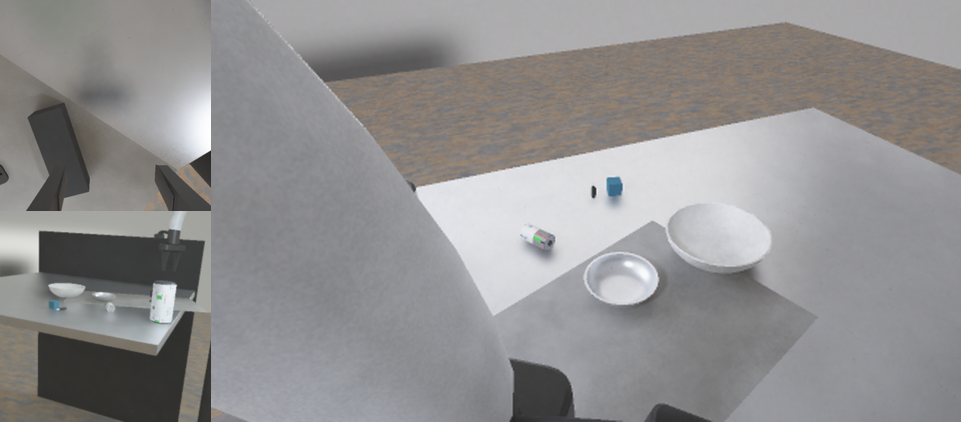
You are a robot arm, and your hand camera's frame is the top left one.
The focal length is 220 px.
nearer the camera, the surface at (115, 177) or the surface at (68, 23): The surface at (68, 23)
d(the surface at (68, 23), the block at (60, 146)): 13.2 centimetres
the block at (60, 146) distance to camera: 23.2 centimetres
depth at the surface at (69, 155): 23.4 centimetres
